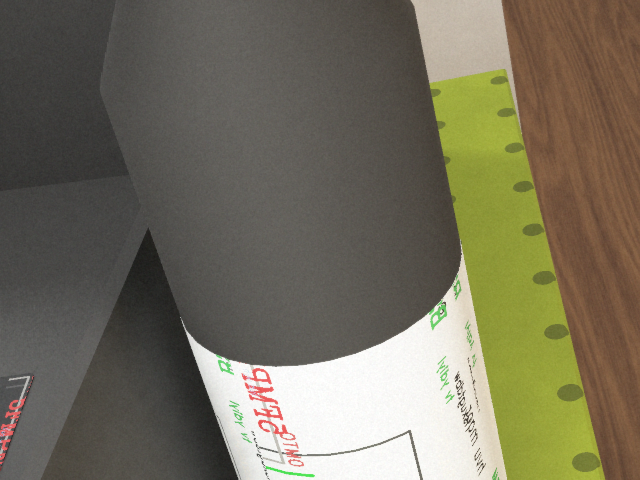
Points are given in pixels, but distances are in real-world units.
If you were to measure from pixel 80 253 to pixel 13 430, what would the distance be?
5.83 inches

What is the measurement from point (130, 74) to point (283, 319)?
77mm

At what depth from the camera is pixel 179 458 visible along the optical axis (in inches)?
15.90

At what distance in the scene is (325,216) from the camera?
32.3 cm

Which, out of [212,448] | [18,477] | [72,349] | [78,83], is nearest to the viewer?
[212,448]

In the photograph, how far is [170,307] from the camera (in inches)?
16.16

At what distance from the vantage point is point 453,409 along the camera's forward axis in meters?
0.376

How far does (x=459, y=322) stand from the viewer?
370mm

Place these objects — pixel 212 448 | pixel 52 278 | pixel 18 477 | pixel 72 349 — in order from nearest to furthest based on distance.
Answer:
pixel 212 448 < pixel 18 477 < pixel 72 349 < pixel 52 278

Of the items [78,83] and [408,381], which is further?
[78,83]

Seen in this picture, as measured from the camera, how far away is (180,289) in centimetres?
35.6

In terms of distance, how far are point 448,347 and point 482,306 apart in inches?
9.52

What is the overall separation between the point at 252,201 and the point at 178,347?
0.359ft

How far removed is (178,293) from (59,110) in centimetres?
43.5

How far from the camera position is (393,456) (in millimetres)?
370

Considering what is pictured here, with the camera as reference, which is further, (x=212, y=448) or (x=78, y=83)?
(x=78, y=83)

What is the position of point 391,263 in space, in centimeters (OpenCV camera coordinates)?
(1.9, 0.6, 33.9)

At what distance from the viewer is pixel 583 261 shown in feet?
5.985

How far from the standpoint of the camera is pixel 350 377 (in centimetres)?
35.1

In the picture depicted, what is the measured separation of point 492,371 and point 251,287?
0.830 ft

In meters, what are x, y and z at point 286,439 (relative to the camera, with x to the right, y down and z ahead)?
(-0.010, 0.058, 0.367)

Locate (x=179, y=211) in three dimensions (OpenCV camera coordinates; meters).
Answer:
(-0.037, -0.007, 0.330)
